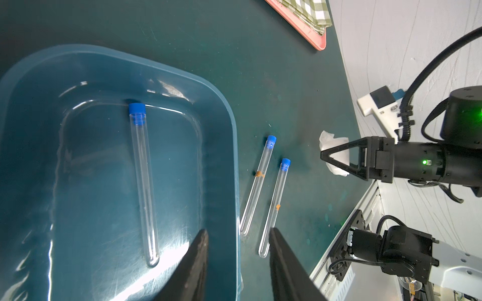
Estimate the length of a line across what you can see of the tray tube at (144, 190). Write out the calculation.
True size ~ 16.2 cm
Edge pixels: (136, 103), (152, 267)
Apparent size = sqrt((152 - 136)**2 + (267 - 103)**2) = 165 px
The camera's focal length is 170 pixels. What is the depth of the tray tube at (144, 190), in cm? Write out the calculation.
Distance = focal length * true size / apparent size = 170 * 16.2 / 165 = 16.7 cm
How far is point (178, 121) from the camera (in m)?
0.209
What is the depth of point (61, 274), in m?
0.139
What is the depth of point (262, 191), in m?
0.284
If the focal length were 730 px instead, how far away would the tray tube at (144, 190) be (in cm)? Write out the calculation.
Distance = focal length * true size / apparent size = 730 * 16.2 / 165 = 71.7 cm
